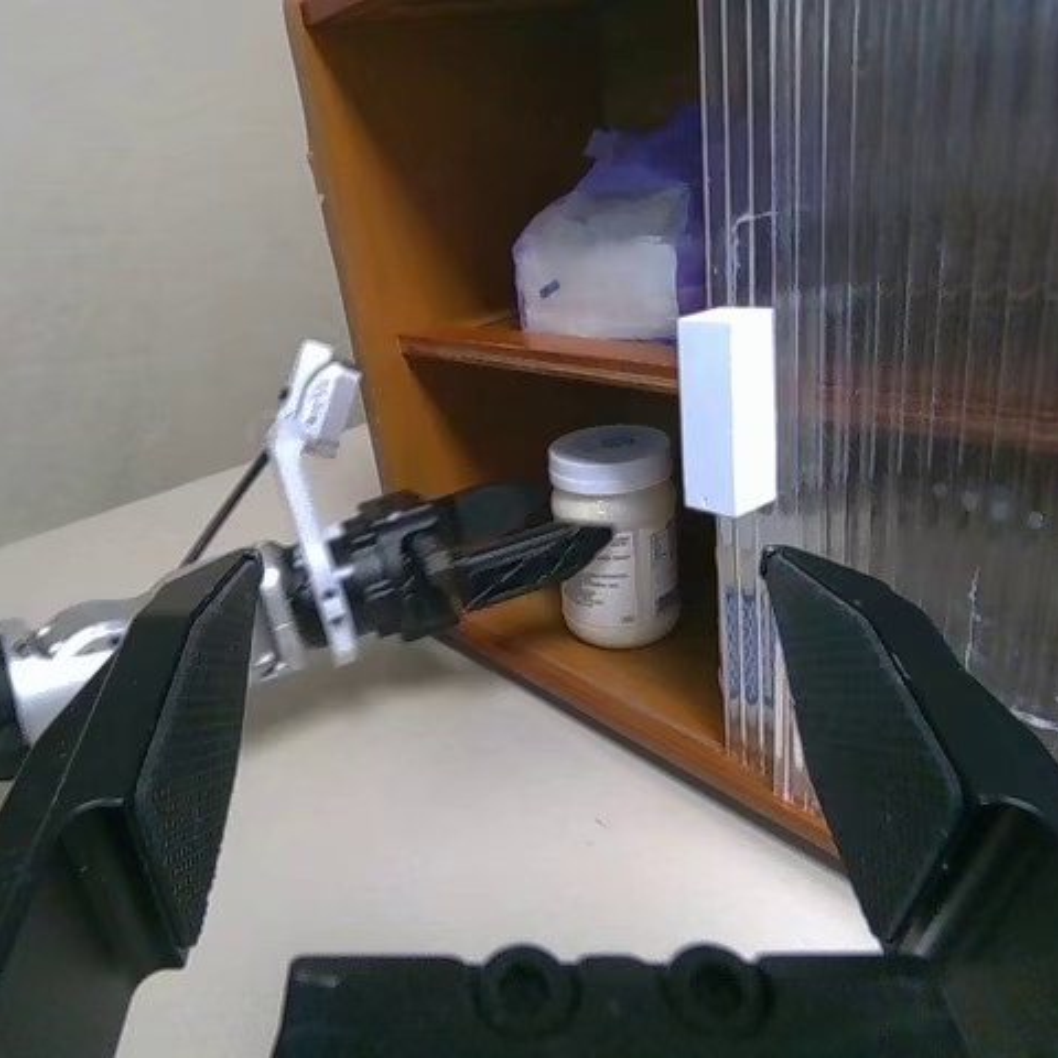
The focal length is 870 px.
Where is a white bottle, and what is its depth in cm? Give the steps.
Position in the image: (609, 472)
Edges: (608, 426), (623, 646)
Apparent size = sqrt((623 - 608)^2 + (646 - 426)^2) = 221 px
Real size ≈ 9.9 cm
Depth = focal length * real size / apparent size = 870 * 9.9 / 221 = 39.0 cm
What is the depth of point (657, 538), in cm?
37.2
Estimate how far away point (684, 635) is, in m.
0.394
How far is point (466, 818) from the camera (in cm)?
34.1
